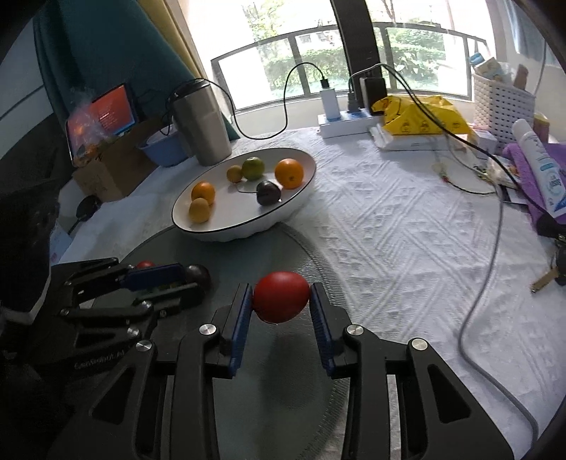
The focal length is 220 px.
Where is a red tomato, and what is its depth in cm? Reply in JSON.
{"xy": [280, 296], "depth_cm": 11.3}
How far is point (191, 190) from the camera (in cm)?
25.9
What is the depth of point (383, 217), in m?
0.185
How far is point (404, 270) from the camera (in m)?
0.143
